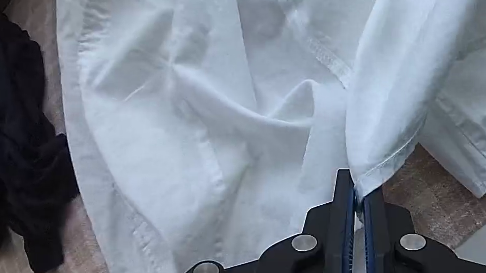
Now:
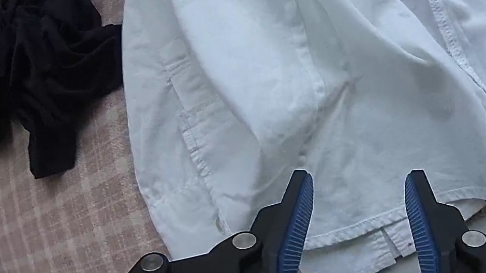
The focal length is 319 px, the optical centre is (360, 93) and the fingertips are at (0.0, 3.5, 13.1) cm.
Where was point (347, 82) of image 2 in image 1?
[247, 166]
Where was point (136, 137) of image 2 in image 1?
[101, 237]
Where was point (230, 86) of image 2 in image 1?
[138, 201]
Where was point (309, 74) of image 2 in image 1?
[209, 170]
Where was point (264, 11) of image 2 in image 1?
[168, 113]
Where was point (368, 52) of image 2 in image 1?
[259, 134]
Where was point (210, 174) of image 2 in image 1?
[159, 265]
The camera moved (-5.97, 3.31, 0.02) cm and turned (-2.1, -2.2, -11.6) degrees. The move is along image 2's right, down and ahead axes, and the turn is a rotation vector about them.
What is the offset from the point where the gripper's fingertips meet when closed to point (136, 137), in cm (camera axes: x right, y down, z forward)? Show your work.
In image 1: (101, 237)
Lens distortion: too large to triangulate
Depth ~ 18.1 cm
Right of the camera ~ -15.6 cm
Down from the camera ~ 3.1 cm
Offset = (right, down, depth) - fingertips = (-15.6, 3.1, 18.1) - (0.0, 3.5, 13.1) = (-15.6, -0.4, 5.0) cm
Would the fingertips close on that exact spot? no
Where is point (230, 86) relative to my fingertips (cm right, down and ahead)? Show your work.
In image 1: (138, 201)
Lens distortion: too large to triangulate
Depth ~ 15.9 cm
Right of the camera ~ -6.9 cm
Down from the camera ~ -0.4 cm
Offset = (right, down, depth) - fingertips = (-6.9, -0.4, 15.9) - (0.0, 3.5, 13.1) = (-6.9, -3.9, 2.8) cm
Would the fingertips close on that exact spot? no
